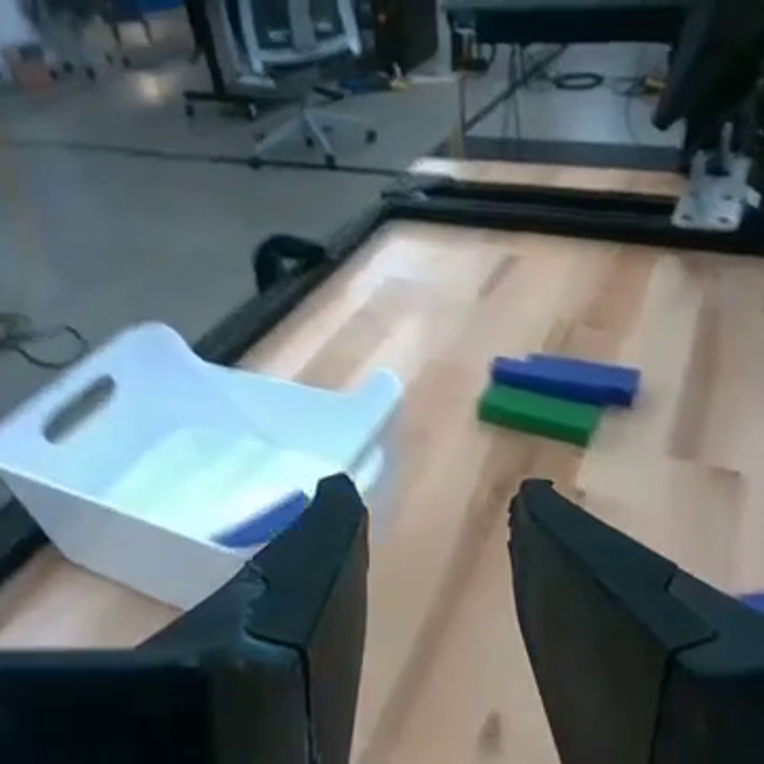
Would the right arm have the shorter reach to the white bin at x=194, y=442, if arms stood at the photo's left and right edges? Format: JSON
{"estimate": "no"}
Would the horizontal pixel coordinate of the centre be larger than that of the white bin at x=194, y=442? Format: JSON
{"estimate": "yes"}
